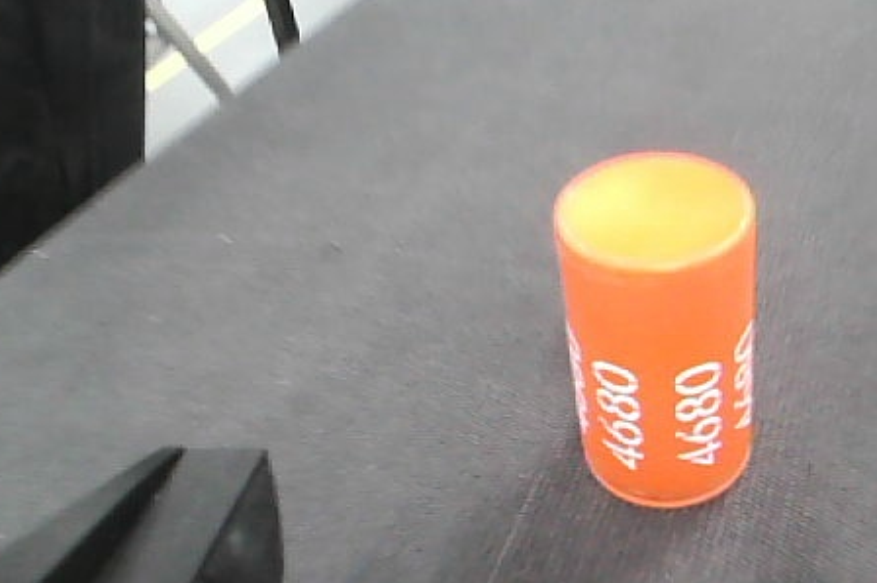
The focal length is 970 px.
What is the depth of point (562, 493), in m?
0.24
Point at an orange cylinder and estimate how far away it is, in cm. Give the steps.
Pixel: (656, 227)
Opposite edges: (654, 153), (654, 505)
Span in the image = 505 - 153 = 352 px
Actual span ≈ 8.3 cm
Distance = focal length × actual span / span in the image = 970 × 8.3 / 352 = 22.9 cm
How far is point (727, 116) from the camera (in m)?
0.37
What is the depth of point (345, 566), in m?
0.23
